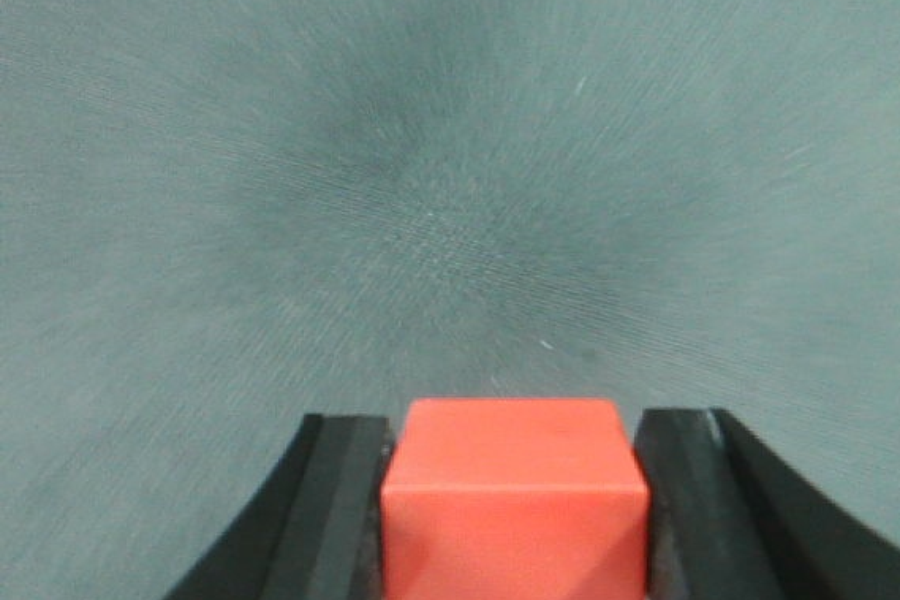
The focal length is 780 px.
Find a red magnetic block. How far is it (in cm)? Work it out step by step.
Position in the image: (518, 499)
Edge pixels: (383, 528), (646, 528)
Span in pixels = 646 - 383 = 263 px
Real span: about 3.3 cm
Distance from the camera = focal length * real span / span in pixels = 780 * 3.3 / 263 = 9.8 cm
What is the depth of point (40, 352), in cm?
24.0
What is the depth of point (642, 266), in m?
0.255
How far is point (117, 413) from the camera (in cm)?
23.8
